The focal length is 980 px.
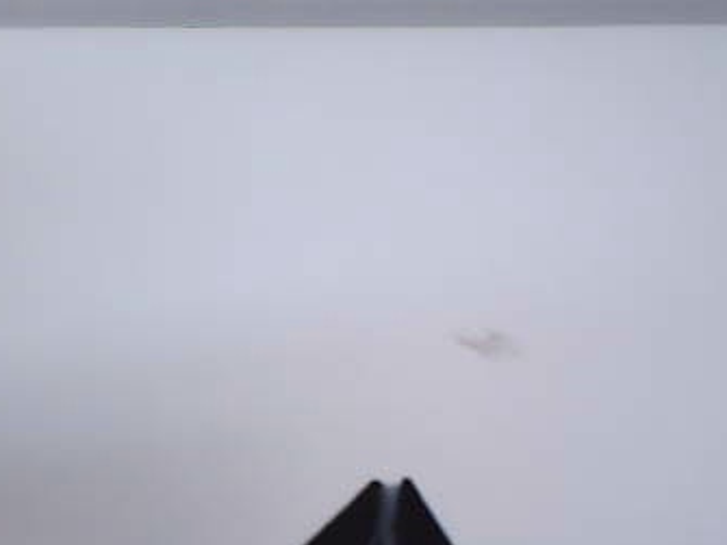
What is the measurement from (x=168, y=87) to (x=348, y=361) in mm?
242

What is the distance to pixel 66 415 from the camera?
31.4 centimetres

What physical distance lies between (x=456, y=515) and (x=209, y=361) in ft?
0.357

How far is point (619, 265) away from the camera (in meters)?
0.341

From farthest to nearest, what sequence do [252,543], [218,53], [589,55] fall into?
[218,53]
[589,55]
[252,543]

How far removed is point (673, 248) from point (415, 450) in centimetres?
13.1

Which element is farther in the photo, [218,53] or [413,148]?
[218,53]

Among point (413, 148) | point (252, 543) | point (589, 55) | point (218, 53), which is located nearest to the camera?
point (252, 543)

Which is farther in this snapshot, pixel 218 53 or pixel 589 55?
pixel 218 53

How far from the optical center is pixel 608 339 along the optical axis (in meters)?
0.310

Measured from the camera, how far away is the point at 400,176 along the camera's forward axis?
409 millimetres

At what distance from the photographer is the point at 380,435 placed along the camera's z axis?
288 mm

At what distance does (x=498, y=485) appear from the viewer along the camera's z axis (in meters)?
0.264

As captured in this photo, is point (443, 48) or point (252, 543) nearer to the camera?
point (252, 543)

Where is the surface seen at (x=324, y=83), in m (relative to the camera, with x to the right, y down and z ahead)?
(-0.019, -0.092, 0.495)

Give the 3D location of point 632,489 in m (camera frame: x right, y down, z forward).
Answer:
(0.072, 0.058, 0.256)

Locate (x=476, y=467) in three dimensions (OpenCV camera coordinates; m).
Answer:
(0.032, 0.055, 0.271)

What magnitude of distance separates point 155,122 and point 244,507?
0.251m

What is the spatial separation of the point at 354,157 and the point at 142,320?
125 mm

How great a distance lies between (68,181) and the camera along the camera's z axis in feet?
1.433

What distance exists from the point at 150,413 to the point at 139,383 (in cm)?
1.7

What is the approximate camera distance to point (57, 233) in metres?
0.404

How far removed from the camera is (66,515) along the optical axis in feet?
0.907
